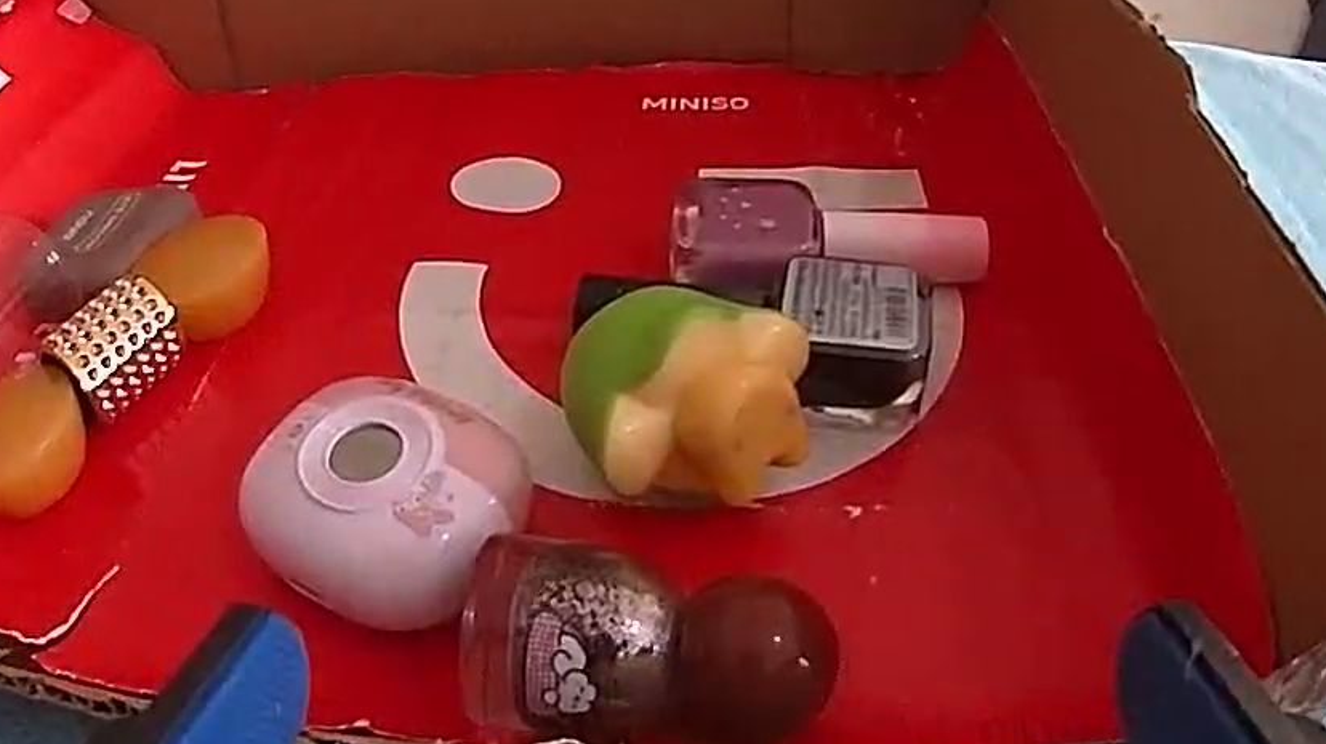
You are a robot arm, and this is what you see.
Is the green-and-yellow toy at x=675, y=381 more than 20 millimetres in width?

yes

